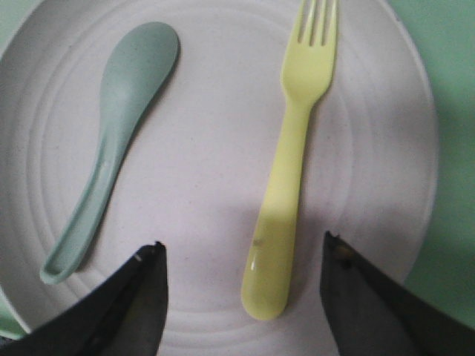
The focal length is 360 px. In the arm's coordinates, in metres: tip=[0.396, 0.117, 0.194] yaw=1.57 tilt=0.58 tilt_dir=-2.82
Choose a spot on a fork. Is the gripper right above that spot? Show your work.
Fork: at (309, 59)
Going straight down, the gripper lands at: (269, 258)
Gap right in the image ≈ 0.024 m
Gap up in the image ≈ 0.098 m
Image right, in the arm's axes = (cos(yaw), sin(yaw)) = (cos(1.57), sin(1.57)) = (0.001, 1.000)
Image up, in the arm's axes = (-sin(yaw), cos(yaw)) = (-1.000, 0.001)
Move = gap right × image right + gap up × image up = 0.024 × (0.001, 1.000) + 0.098 × (-1.000, 0.001) = (-0.098, 0.024) m
Target = tip + move = (0.396, 0.117) + (-0.098, 0.024) = (0.298, 0.141) m
Length of the move = √((-0.098)² + 0.024²) = 0.101 m
Lined up (within 0.02 m)? 0.101 ≥ 0.02, so no
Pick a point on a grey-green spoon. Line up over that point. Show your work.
Grey-green spoon: at (139, 66)
Going straight down, the gripper lands at: (269, 258)
Gap right in the image ≈ -0.062 m
Gap up in the image ≈ 0.099 m
Image right, in the arm's axes = (cos(yaw), sin(yaw)) = (cos(1.57), sin(1.57)) = (0.001, 1.000)
Image up, in the arm's axes = (-sin(yaw), cos(yaw)) = (-1.000, 0.001)
Move = gap right × image right + gap up × image up = -0.062 × (0.001, 1.000) + 0.099 × (-1.000, 0.001) = (-0.099, -0.062) m
Target = tip + move = (0.396, 0.117) + (-0.099, -0.062) = (0.297, 0.055) m
Length of the move = √((-0.099)² + (-0.062)²) = 0.117 m
Lined up before the move (within 0.02 m)? 0.117 ≥ 0.02, so no
